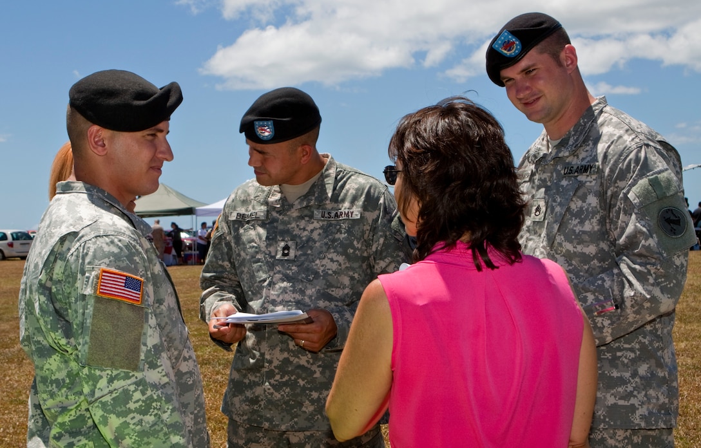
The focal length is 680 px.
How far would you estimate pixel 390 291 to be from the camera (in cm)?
167

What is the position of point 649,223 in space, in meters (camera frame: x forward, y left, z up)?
(2.51, -1.11, 0.00)

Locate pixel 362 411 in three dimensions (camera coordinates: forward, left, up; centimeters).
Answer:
(176, -3, -49)

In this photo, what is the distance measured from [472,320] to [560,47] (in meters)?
1.74

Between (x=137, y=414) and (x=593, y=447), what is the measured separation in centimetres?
174

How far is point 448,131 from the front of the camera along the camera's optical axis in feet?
5.90

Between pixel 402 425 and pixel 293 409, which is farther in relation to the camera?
pixel 293 409

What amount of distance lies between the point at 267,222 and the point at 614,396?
1.83m

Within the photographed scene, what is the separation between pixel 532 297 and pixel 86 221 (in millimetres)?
1243

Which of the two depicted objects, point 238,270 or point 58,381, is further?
point 238,270

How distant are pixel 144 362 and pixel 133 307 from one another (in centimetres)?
16

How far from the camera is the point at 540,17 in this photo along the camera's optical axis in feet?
9.70

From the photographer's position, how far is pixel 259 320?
2738 millimetres

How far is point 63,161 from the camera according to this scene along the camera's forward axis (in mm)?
3082

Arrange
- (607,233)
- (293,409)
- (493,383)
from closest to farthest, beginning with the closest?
1. (493,383)
2. (607,233)
3. (293,409)

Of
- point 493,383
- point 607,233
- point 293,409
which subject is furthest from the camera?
point 293,409

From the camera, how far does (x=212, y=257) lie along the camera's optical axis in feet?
11.8

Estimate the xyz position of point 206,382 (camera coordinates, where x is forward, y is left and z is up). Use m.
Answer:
(7.50, 1.59, -1.75)

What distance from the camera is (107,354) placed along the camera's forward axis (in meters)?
1.78

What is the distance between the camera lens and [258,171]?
3459 millimetres

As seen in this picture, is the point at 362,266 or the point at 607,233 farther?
the point at 362,266

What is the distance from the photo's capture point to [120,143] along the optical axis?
7.13ft

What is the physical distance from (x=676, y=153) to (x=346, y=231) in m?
1.52
